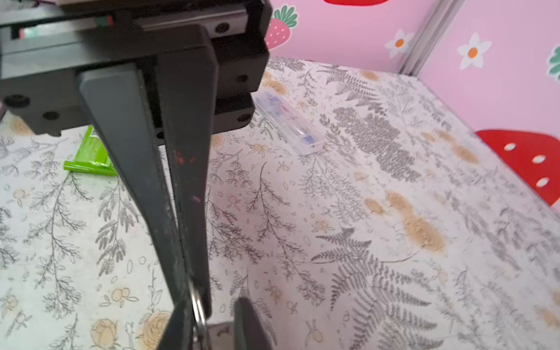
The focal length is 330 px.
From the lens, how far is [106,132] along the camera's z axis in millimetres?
93

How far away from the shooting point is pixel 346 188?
427mm

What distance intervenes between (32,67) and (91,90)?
0.75 inches

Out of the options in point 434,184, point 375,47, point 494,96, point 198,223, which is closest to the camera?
point 198,223

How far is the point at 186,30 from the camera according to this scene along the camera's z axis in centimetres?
10.5

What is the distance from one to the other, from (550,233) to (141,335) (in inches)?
19.78

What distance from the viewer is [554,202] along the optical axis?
1.896ft

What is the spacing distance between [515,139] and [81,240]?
0.660 metres

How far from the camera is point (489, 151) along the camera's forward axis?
2.002ft

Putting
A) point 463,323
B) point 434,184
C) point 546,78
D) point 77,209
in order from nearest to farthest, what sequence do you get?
point 77,209, point 463,323, point 434,184, point 546,78

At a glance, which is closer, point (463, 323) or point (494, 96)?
point (463, 323)

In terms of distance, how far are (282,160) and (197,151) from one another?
12.63 inches

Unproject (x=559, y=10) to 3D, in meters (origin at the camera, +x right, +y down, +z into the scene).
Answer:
(0.411, -0.238, 0.567)

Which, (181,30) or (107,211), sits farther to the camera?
(107,211)

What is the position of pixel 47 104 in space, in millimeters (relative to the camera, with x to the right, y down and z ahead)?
(-80, -22, 99)

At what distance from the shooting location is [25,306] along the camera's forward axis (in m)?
0.217

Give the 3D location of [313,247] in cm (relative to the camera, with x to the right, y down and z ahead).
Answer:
(2.8, 6.4, 34.8)

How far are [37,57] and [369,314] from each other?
12.27 inches

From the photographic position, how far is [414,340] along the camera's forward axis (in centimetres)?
32.2

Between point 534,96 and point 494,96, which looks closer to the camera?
point 534,96

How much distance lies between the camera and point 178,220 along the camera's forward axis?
10.4 centimetres

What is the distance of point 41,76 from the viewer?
8.8cm

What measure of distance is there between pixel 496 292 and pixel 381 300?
0.135 m
